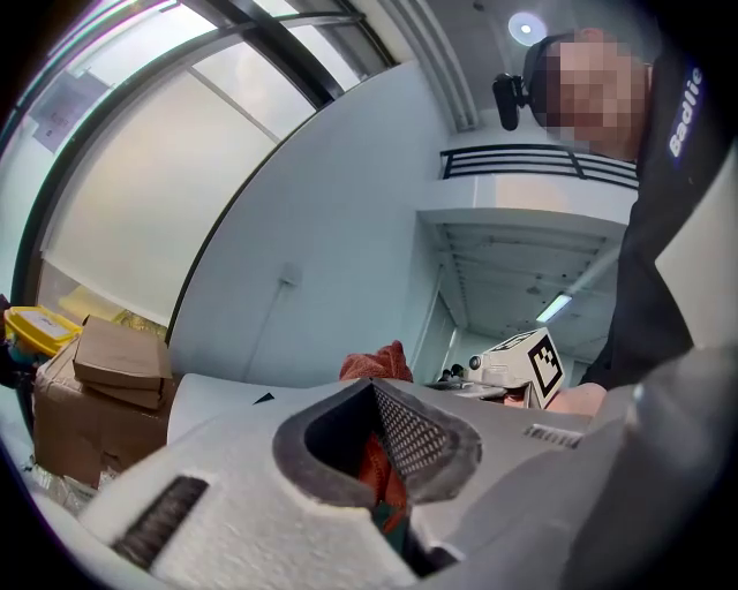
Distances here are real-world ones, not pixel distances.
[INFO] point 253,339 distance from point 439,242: 72.3 inches
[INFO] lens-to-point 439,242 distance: 69.3 inches
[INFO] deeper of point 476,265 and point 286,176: point 476,265
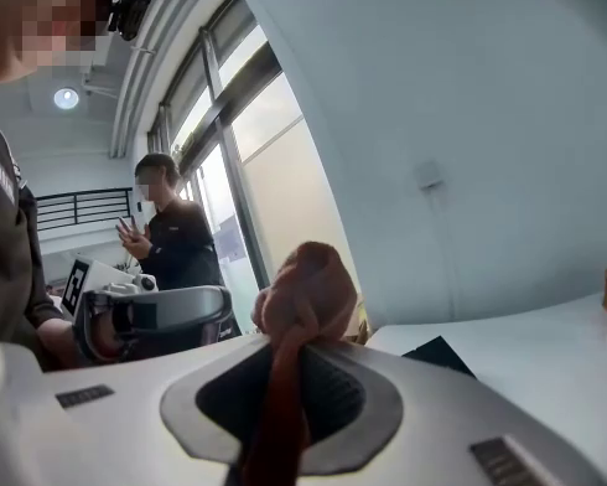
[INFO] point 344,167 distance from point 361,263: 15.1 inches
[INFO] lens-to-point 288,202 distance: 50.7 inches
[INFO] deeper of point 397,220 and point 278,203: point 278,203
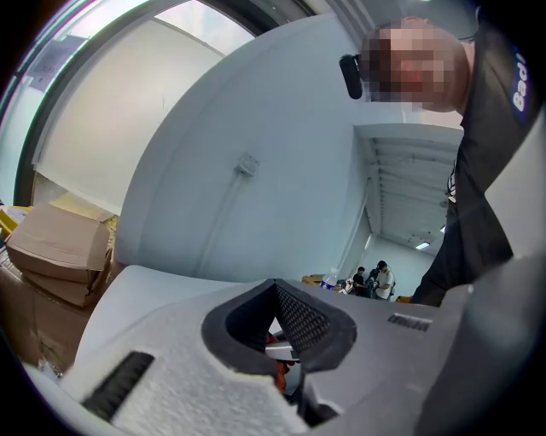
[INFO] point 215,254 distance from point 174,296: 10.5 inches
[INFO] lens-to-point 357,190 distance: 55.1 inches
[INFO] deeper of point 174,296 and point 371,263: point 371,263
